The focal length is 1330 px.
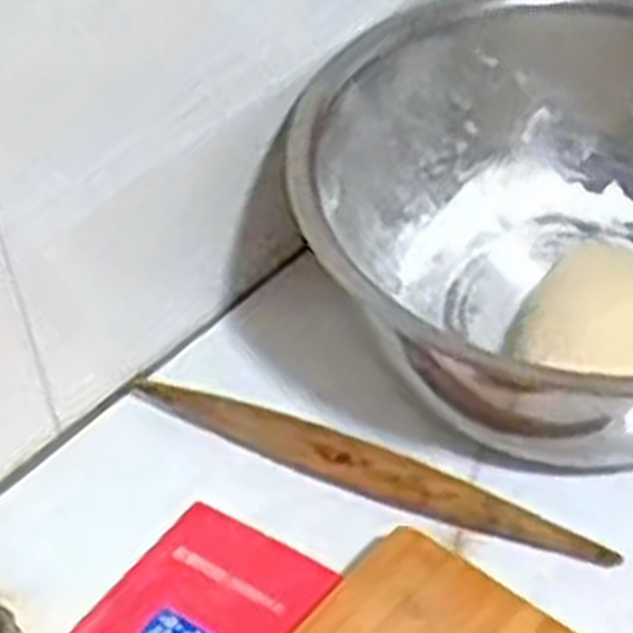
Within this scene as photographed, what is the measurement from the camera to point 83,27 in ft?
4.535

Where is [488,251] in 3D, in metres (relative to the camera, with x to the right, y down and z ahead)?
(0.132, -0.050, 1.028)

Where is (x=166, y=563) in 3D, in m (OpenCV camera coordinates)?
(-0.090, 0.150, 0.818)

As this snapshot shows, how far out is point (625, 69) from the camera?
1013 mm

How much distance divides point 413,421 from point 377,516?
0.301ft

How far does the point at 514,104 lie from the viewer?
40.92 inches

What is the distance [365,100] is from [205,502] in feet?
0.989

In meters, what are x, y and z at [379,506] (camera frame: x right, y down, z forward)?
(0.040, 0.122, 0.851)

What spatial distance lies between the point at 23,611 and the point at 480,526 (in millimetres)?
283

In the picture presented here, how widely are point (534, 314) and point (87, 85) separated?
0.617 metres

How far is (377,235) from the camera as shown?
1000 mm

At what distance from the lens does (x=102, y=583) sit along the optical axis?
2.724 ft

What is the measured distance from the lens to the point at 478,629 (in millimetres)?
762

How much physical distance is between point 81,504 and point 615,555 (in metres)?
0.344

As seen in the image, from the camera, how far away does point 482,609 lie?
77.0 cm

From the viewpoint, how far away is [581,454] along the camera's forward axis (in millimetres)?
836

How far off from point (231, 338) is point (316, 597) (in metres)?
0.227

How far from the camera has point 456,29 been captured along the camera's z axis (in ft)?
3.277
